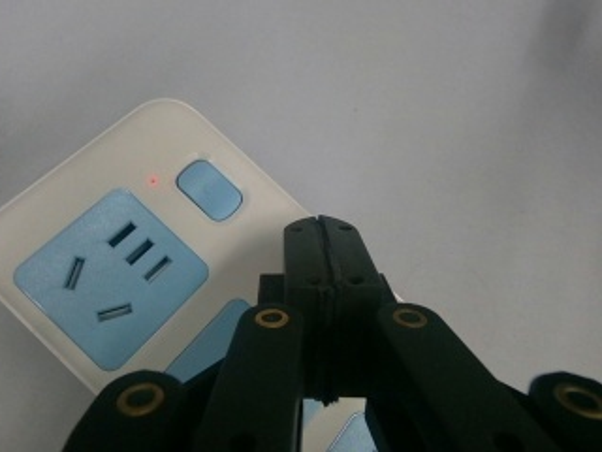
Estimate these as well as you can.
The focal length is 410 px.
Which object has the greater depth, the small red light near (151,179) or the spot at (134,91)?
Looks like the spot at (134,91).
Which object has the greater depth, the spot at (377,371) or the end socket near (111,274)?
Looks like the end socket near (111,274).
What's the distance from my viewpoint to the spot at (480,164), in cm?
The camera is 18 cm from the spot at (480,164).
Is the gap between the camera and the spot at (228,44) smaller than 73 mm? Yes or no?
no
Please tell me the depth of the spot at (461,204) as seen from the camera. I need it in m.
0.17 m or so.
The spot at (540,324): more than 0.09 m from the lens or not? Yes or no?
yes
